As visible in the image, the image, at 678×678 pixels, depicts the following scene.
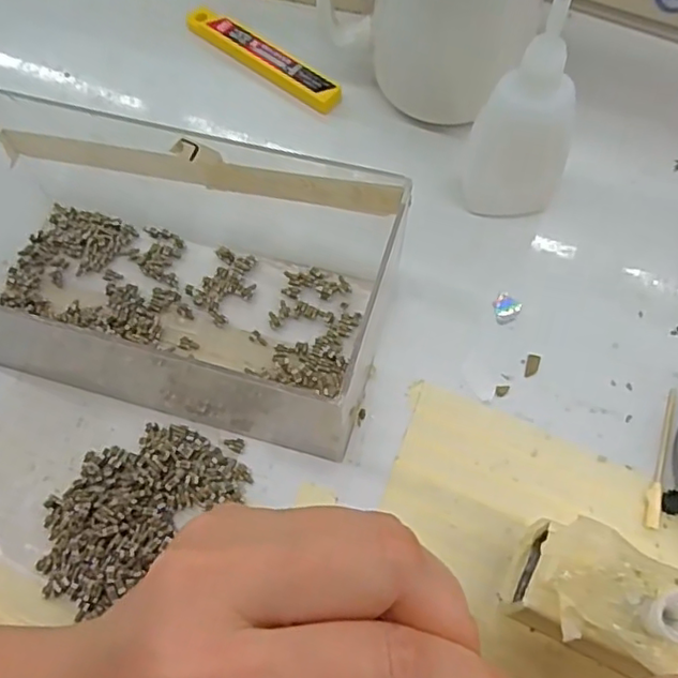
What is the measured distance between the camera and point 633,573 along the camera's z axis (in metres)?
0.20

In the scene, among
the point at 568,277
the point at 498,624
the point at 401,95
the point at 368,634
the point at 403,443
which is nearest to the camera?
the point at 368,634

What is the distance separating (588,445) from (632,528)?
3.5 centimetres

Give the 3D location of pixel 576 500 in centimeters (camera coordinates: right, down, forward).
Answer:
(9.1, 6.2, 24.4)

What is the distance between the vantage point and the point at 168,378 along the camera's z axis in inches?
10.52

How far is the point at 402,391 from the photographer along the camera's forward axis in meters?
0.27

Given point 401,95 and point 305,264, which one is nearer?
point 305,264

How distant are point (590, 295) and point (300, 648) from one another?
0.709ft

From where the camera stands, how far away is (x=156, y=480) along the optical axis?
9.72 inches

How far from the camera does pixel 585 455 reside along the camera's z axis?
9.90 inches

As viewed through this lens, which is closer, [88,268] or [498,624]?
[498,624]

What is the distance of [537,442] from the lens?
25.4cm

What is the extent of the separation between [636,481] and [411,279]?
0.12 meters

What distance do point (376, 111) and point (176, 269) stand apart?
0.442 ft

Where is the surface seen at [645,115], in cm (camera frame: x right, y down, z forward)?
(15.4, -11.2, 32.8)

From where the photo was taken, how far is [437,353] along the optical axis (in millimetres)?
273

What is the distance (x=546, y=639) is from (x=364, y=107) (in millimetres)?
261

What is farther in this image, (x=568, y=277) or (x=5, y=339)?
(x=568, y=277)

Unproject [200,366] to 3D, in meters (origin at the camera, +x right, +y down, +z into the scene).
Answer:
(-0.058, 0.012, 0.270)

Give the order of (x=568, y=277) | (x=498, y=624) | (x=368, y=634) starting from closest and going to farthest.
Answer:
(x=368, y=634)
(x=498, y=624)
(x=568, y=277)

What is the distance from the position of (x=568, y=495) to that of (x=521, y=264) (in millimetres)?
106

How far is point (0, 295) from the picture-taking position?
11.35 inches

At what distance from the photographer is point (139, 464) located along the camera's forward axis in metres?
0.25
